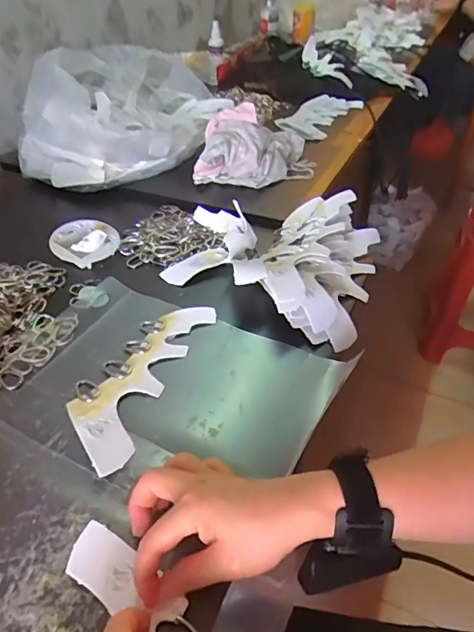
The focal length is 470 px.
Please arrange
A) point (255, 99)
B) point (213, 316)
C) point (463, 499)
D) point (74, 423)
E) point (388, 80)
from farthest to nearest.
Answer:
1. point (388, 80)
2. point (255, 99)
3. point (213, 316)
4. point (74, 423)
5. point (463, 499)

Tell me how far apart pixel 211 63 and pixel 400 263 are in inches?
44.82

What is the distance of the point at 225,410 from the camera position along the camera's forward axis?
42.9cm

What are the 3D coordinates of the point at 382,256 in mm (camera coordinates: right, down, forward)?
(592, -244, 1920)

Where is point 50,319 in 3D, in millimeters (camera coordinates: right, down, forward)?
(-210, 4, 532)

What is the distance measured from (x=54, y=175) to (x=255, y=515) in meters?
0.664

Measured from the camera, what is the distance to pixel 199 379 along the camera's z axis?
1.511ft

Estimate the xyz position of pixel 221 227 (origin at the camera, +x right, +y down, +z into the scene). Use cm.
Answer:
(-2.1, -12.0, 64.3)

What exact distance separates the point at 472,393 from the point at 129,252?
46.59 inches

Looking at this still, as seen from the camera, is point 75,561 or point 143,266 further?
point 143,266

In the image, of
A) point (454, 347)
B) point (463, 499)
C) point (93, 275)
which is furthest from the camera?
point (454, 347)

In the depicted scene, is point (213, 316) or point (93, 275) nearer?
point (213, 316)

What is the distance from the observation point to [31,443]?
41.0 centimetres

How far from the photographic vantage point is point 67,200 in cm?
80.6

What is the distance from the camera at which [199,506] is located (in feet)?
0.992

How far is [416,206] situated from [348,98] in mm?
860

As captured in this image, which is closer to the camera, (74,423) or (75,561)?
(75,561)

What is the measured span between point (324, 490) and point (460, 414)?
3.777 feet

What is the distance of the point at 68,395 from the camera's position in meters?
0.450

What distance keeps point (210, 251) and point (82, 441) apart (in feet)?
0.993

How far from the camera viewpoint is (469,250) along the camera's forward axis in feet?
4.292

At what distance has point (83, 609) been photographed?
1.021 ft

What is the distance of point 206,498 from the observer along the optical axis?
1.013 ft
